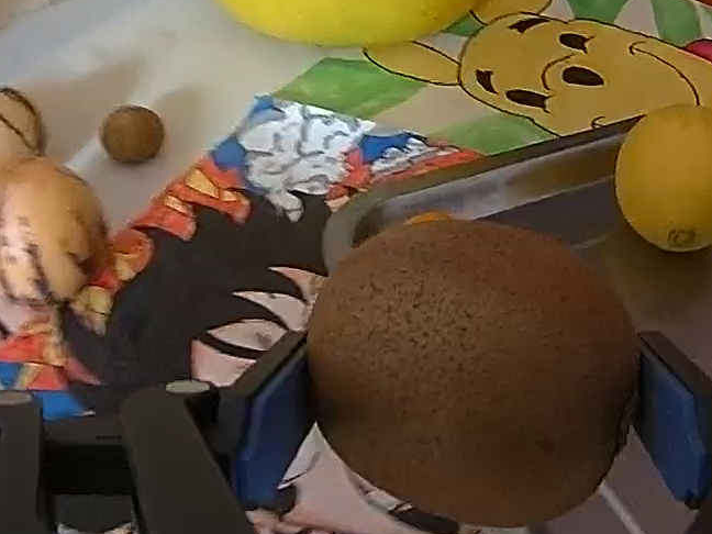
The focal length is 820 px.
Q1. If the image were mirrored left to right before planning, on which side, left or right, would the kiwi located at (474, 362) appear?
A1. left

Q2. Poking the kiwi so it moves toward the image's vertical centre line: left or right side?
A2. right

